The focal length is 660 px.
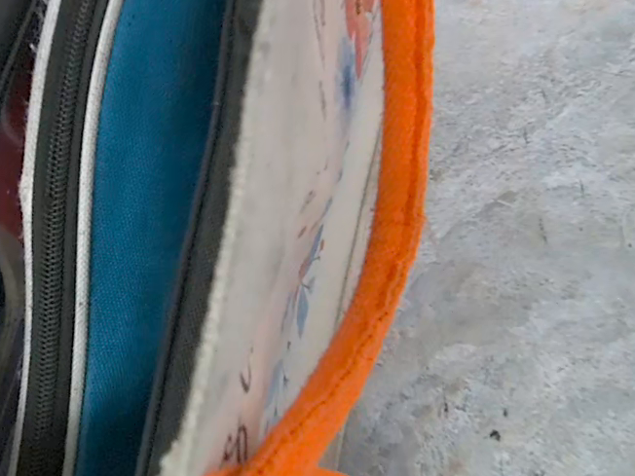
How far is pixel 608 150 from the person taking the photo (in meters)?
0.381

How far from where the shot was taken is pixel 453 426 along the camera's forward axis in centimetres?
33.9

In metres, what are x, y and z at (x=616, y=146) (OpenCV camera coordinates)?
(0.148, -0.045, 0.382)

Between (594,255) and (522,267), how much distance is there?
0.033 meters

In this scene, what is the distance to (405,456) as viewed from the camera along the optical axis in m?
0.336

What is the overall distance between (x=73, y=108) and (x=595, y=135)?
312 mm

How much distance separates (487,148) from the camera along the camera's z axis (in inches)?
15.29

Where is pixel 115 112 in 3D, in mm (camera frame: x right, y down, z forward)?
(-48, -28, 147)

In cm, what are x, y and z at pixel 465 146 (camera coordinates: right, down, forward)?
(7.6, -4.8, 39.0)

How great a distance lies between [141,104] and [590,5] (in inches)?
13.36

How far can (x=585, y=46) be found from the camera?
0.405m

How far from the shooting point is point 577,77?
1.309ft

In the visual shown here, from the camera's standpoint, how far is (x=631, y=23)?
0.408 m

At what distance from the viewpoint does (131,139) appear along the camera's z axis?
0.150 metres

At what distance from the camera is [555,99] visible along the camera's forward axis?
394mm
